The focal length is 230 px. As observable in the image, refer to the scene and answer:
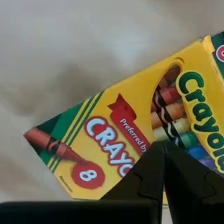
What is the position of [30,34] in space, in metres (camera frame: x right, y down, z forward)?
(-0.036, -0.034, 0.109)

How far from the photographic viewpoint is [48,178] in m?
0.14

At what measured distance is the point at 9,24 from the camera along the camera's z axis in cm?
11.0

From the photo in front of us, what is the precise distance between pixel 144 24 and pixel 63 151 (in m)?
0.07

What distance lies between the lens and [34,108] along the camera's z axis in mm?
124

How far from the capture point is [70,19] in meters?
0.10

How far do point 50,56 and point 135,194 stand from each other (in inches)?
3.01

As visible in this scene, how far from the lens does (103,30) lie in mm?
100

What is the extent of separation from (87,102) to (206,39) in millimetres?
58

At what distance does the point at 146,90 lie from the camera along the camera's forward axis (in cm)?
9.8

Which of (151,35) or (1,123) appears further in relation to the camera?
(1,123)

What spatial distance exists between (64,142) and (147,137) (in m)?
0.04

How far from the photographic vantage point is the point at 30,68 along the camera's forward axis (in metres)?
0.12

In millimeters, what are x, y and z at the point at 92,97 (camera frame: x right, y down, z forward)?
(-9, -7, 109)

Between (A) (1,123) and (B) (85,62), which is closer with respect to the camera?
(B) (85,62)

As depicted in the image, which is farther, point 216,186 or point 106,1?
point 106,1

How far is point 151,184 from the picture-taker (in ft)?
0.22
